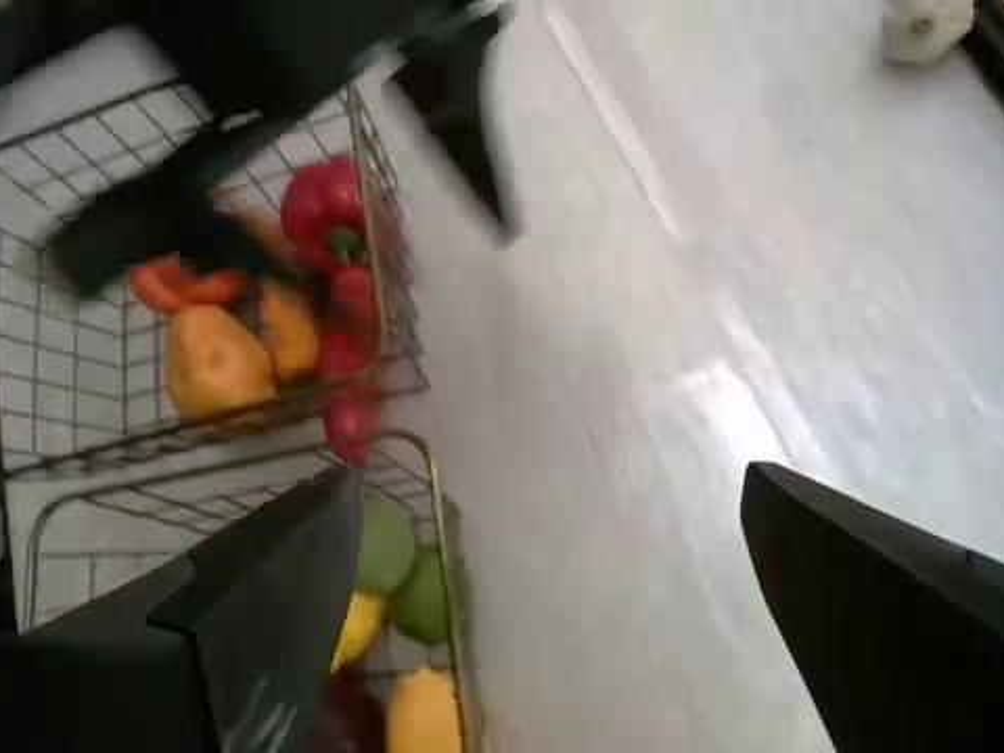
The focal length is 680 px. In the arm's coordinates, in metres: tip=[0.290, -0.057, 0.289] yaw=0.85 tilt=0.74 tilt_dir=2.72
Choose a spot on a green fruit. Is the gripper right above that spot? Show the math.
Green fruit: pixel (385, 521)
Spot straight below the gripper: (648, 587)
Error right in the image ≈ -0.130 m
Error up in the image ≈ 0.031 m
Image right, in the arm's axes = (cos(yaw), sin(yaw)) = (cos(0.85), sin(0.85)) = (0.660, 0.751)
Image up, in the arm's axes = (-sin(yaw), cos(yaw)) = (-0.751, 0.660)
Move = error right * image right + error up * image up = -0.130 * (0.660, 0.751) + 0.031 * (-0.751, 0.660) = (-0.109, -0.077) m
Goal = tip + move = (0.290, -0.057) + (-0.109, -0.077) = (0.181, -0.134) m
Distance to move = sqrt((-0.109)^2 + (-0.077)^2) = 0.133 m
Lined up (within 0.02 m)? 0.133 >= 0.02, so no
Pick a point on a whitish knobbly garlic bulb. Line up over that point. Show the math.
Whitish knobbly garlic bulb: pixel (925, 34)
Spot straight below the gripper: (648, 587)
Error right in the image ≈ 0.187 m
Error up in the image ≈ 0.307 m
Image right, in the arm's axes = (cos(yaw), sin(yaw)) = (cos(0.85), sin(0.85)) = (0.660, 0.751)
Image up, in the arm's axes = (-sin(yaw), cos(yaw)) = (-0.751, 0.660)
Move = error right * image right + error up * image up = 0.187 * (0.660, 0.751) + 0.307 * (-0.751, 0.660) = (-0.107, 0.343) m
Goal = tip + move = (0.290, -0.057) + (-0.107, 0.343) = (0.183, 0.286) m
Distance to move = sqrt((-0.107)^2 + 0.343^2) = 0.359 m
Lined up to begin with (within 0.02 m)? 0.359 >= 0.02, so no
